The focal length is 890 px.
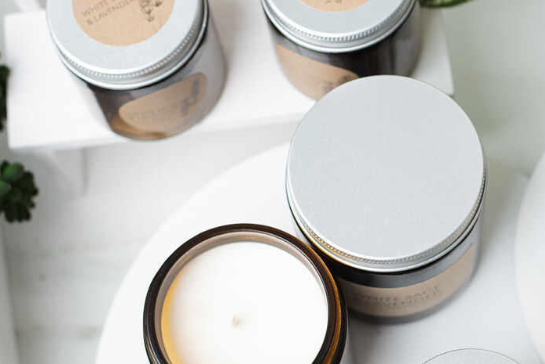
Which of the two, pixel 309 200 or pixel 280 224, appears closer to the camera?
pixel 309 200

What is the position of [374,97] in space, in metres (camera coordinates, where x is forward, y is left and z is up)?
(0.46, -0.05, 0.04)

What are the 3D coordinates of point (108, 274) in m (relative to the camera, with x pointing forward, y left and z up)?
(0.68, 0.12, -0.07)

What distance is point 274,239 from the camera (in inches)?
18.2

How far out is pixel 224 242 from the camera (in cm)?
47

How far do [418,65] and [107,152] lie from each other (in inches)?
10.5

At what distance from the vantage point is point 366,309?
49cm

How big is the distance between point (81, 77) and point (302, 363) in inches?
7.9

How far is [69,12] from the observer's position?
1.68 ft

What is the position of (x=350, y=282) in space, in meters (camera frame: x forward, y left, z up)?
(0.47, -0.04, -0.05)

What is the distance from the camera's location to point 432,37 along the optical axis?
1.88ft

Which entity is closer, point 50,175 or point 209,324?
point 209,324

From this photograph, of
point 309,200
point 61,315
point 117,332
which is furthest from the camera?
point 61,315

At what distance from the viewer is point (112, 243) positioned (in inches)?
27.1

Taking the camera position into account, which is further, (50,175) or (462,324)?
(50,175)

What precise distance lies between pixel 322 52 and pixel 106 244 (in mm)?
282

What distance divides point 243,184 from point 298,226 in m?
0.10

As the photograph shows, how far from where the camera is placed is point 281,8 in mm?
482

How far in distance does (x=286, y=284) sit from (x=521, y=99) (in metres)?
0.30

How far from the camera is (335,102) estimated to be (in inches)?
18.2

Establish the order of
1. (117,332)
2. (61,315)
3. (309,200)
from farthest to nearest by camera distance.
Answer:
(61,315) → (117,332) → (309,200)

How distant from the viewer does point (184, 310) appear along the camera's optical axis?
0.47 metres

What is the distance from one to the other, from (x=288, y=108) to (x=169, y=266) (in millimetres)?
146
